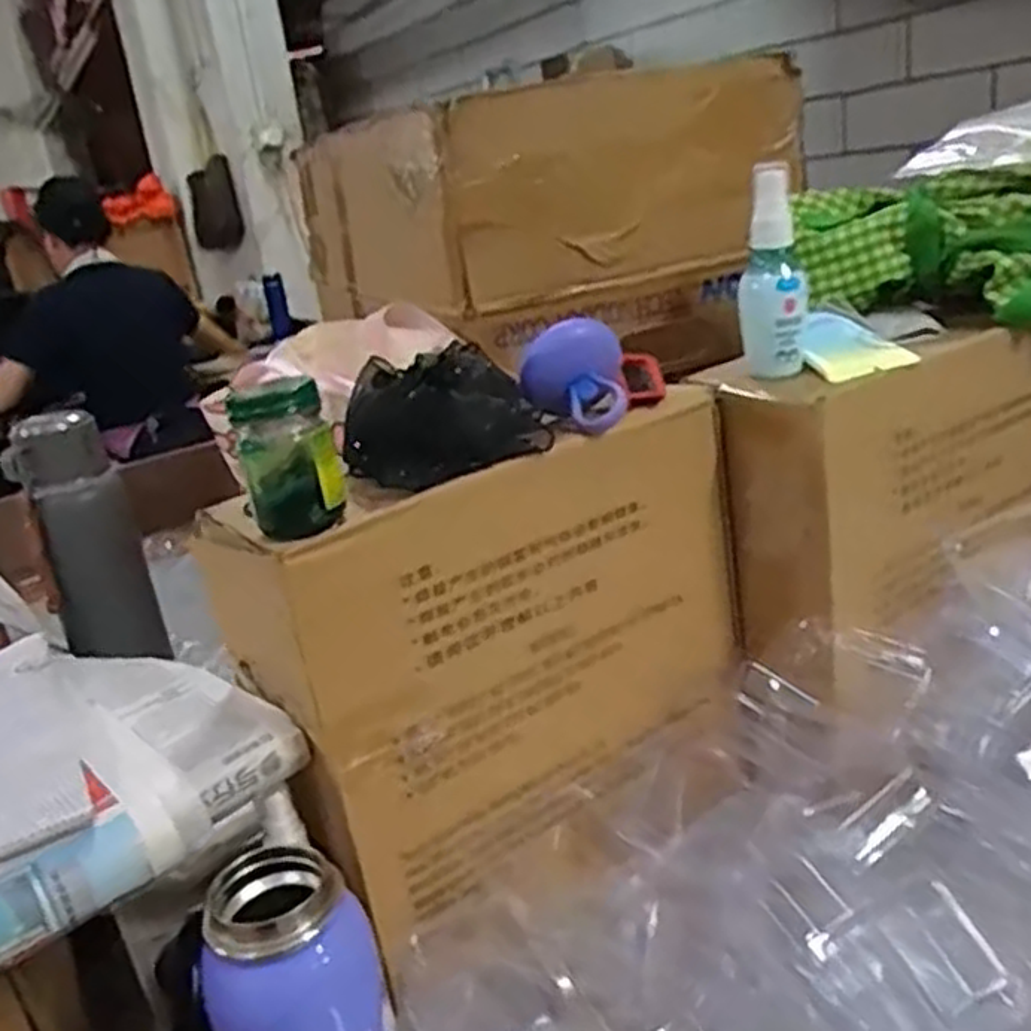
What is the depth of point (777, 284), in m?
0.54
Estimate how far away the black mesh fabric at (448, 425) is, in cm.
49.9
